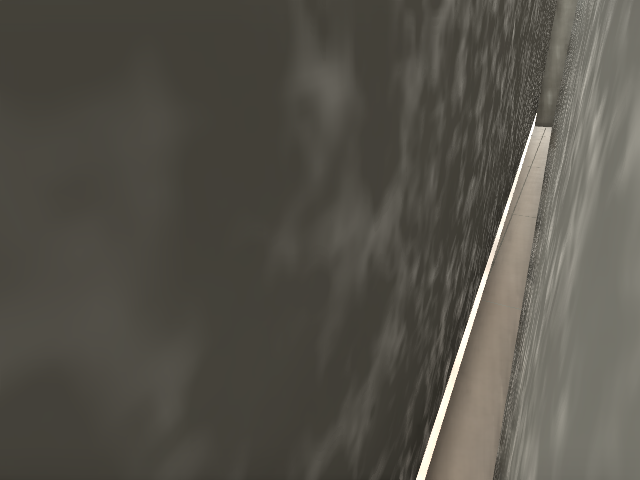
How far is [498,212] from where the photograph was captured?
46.31 inches

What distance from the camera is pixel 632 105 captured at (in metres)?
0.125

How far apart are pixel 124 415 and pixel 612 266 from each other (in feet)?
0.414

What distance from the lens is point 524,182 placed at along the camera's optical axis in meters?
1.893

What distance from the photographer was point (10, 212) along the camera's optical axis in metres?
0.074

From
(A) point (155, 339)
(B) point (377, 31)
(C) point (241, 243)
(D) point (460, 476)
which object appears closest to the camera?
(A) point (155, 339)

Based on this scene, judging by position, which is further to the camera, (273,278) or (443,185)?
(443,185)

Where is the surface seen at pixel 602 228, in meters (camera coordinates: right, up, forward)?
(0.087, 0.004, 0.134)

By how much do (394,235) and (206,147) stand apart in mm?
197

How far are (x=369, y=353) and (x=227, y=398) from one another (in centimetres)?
15.9

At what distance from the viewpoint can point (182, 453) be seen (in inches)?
5.07

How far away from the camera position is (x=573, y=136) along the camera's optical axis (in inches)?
14.51

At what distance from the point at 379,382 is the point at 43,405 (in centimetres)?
27.2

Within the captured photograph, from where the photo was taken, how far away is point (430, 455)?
2.402 feet

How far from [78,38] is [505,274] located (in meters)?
1.318

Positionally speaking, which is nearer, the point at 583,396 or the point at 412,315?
the point at 583,396

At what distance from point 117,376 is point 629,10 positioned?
0.724ft

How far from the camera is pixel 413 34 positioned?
9.98 inches

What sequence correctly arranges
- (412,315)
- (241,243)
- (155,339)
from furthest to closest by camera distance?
(412,315), (241,243), (155,339)

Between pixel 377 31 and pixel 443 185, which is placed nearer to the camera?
pixel 377 31

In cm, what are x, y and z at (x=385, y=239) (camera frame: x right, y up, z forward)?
(4.2, 0.0, 27.6)

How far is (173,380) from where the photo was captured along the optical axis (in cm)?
11.9

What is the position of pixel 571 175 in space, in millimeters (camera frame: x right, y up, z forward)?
(177, 45, 304)
